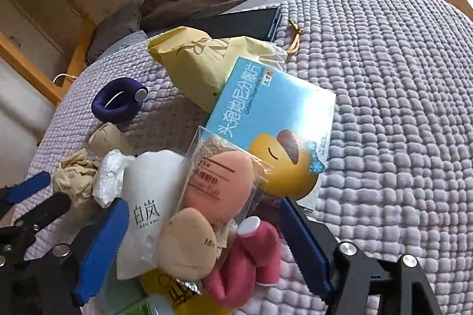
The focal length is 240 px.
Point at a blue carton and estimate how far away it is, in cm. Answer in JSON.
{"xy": [269, 112], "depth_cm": 14.1}
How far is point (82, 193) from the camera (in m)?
0.18
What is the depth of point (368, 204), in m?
0.13
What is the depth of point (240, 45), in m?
0.18
